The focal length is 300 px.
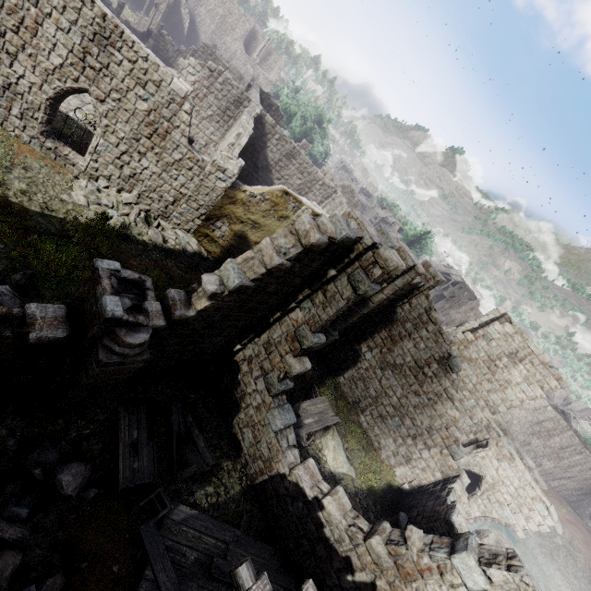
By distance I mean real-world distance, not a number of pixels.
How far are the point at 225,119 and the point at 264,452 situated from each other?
70.5ft

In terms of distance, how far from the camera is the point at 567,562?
3125 cm

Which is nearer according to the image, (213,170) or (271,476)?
(271,476)

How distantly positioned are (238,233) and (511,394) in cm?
1821

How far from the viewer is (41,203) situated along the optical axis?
11.4 m

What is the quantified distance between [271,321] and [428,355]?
33.2ft

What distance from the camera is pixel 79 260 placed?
1097cm

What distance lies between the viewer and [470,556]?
6.42m

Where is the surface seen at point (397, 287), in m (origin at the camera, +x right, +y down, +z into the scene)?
(4.25, -0.33, 12.31)

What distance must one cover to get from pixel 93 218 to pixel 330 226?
32.9ft

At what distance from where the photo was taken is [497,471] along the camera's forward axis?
17828 mm

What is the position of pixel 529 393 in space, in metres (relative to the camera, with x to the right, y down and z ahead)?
(13.21, 5.55, 16.67)

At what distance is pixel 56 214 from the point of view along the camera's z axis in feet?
38.0

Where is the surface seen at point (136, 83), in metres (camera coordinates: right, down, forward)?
(-6.38, -8.48, 11.83)

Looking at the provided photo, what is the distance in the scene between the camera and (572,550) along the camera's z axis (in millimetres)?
32625

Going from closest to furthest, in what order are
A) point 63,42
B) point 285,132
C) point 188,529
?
point 188,529, point 63,42, point 285,132

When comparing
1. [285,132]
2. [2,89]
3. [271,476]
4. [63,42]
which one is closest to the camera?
[271,476]

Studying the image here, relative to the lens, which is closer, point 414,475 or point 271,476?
point 271,476

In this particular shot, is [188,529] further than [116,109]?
No

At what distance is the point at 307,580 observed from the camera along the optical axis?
3.38 metres

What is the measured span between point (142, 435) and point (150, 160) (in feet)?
38.6

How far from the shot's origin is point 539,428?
3744cm

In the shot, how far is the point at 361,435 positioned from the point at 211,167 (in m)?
15.5
